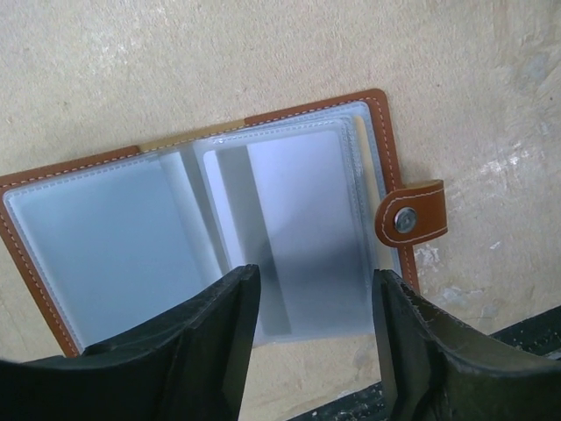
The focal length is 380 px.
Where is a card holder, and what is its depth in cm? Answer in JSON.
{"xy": [271, 190], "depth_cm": 15.5}
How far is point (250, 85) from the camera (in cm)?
15.2
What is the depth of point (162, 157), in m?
0.150
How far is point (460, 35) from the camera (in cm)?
14.4
